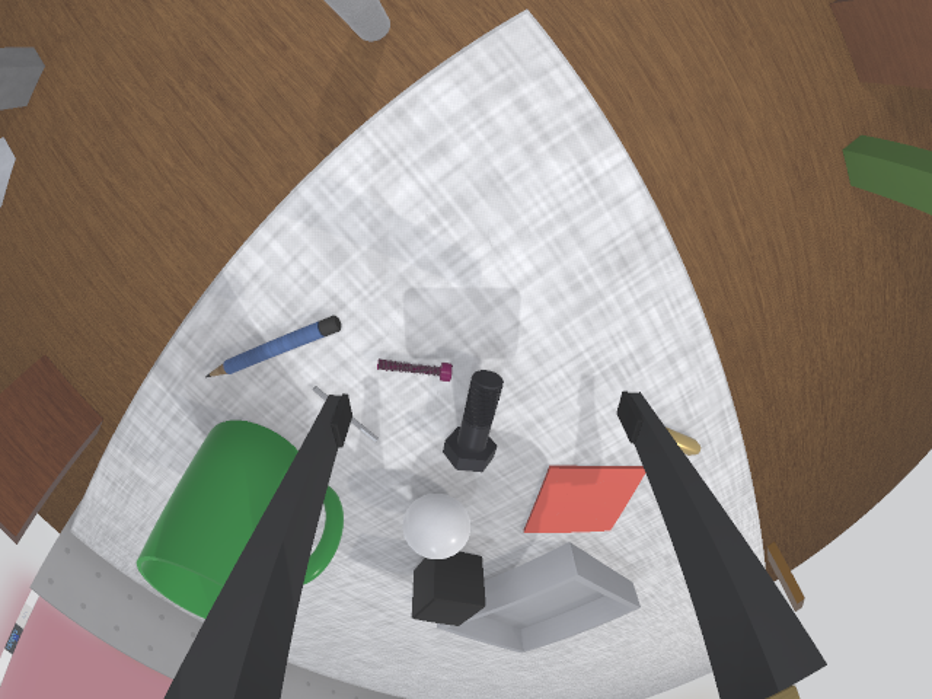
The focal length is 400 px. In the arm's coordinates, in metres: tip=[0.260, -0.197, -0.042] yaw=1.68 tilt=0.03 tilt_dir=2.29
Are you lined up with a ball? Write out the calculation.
Ball: pixel (436, 526)
Going straight down, the gripper lands at: (478, 337)
Gap right in the image: about -0.024 m
Gap up in the image: about -0.105 m
Image right, in the arm's axes = (cos(yaw), sin(yaw)) = (cos(1.68), sin(1.68)) = (-0.109, 0.994)
Image up, in the arm's axes = (-sin(yaw), cos(yaw)) = (-0.994, -0.109)
Move = gap right * image right + gap up * image up = -0.024 * (-0.109, 0.994) + (-0.105) * (-0.994, -0.109) = (0.107, -0.012) m
New position = tip + move = (0.260, -0.197) + (0.107, -0.012) = (0.367, -0.209) m
Distance to move = sqrt(0.107^2 + (-0.012)^2) = 0.108 m
Lined up (within 0.02 m)? 0.108 >= 0.02, so no
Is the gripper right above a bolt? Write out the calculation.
Bolt: pixel (418, 369)
Going straight down, the gripper lands at: (478, 337)
Gap right in the image: about -0.030 m
Gap up in the image: about -0.013 m
Image right, in the arm's axes = (cos(yaw), sin(yaw)) = (cos(1.68), sin(1.68)) = (-0.109, 0.994)
Image up, in the arm's axes = (-sin(yaw), cos(yaw)) = (-0.994, -0.109)
Move = gap right * image right + gap up * image up = -0.030 * (-0.109, 0.994) + (-0.013) * (-0.994, -0.109) = (0.016, -0.028) m
New position = tip + move = (0.260, -0.197) + (0.016, -0.028) = (0.276, -0.225) m
Distance to move = sqrt(0.016^2 + (-0.028)^2) = 0.032 m
Lined up (within 0.02 m)? 0.032 >= 0.02, so no
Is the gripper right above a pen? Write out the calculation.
Pen: pixel (280, 345)
Going straight down, the gripper lands at: (478, 337)
Gap right in the image: about -0.097 m
Gap up in the image: about 0.002 m
Image right, in the arm's axes = (cos(yaw), sin(yaw)) = (cos(1.68), sin(1.68)) = (-0.109, 0.994)
Image up, in the arm's axes = (-sin(yaw), cos(yaw)) = (-0.994, -0.109)
Move = gap right * image right + gap up * image up = -0.097 * (-0.109, 0.994) + 0.002 * (-0.994, -0.109) = (0.009, -0.097) m
New position = tip + move = (0.260, -0.197) + (0.009, -0.097) = (0.269, -0.294) m
Distance to move = sqrt(0.009^2 + (-0.097)^2) = 0.097 m
Lined up (within 0.02 m)? 0.097 >= 0.02, so no
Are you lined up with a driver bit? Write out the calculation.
Driver bit: pixel (356, 423)
Going straight down, the gripper lands at: (478, 337)
Gap right in the image: about -0.067 m
Gap up in the image: about -0.051 m
Image right, in the arm's axes = (cos(yaw), sin(yaw)) = (cos(1.68), sin(1.68)) = (-0.109, 0.994)
Image up, in the arm's axes = (-sin(yaw), cos(yaw)) = (-0.994, -0.109)
Move = gap right * image right + gap up * image up = -0.067 * (-0.109, 0.994) + (-0.051) * (-0.994, -0.109) = (0.058, -0.061) m
New position = tip + move = (0.260, -0.197) + (0.058, -0.061) = (0.318, -0.258) m
Distance to move = sqrt(0.058^2 + (-0.061)^2) = 0.084 m
Lined up (within 0.02 m)? 0.084 >= 0.02, so no
